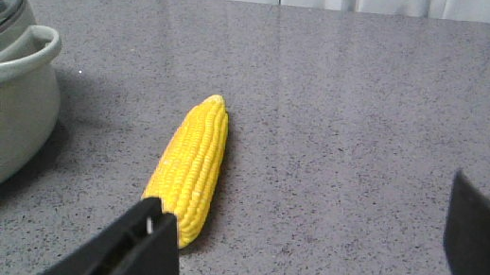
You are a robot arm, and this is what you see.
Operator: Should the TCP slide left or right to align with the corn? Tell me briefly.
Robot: Relative to the end effector, the corn falls on the left.
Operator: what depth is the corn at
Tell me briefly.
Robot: The z-distance from the camera to the corn is 14.0 in.
